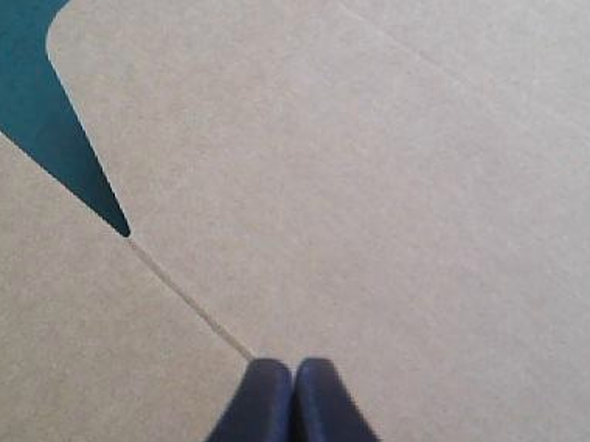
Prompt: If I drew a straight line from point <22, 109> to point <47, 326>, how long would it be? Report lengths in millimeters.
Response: About 117 millimeters apart.

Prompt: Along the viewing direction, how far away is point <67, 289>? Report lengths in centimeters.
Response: Around 29.9 centimeters.

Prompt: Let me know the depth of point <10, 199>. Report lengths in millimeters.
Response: Somewhere near 322 millimeters.

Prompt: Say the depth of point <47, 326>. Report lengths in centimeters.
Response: Depth: 29.1 centimeters.

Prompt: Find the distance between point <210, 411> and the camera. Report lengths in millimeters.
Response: Approximately 272 millimeters.

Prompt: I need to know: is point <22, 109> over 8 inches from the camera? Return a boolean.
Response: True

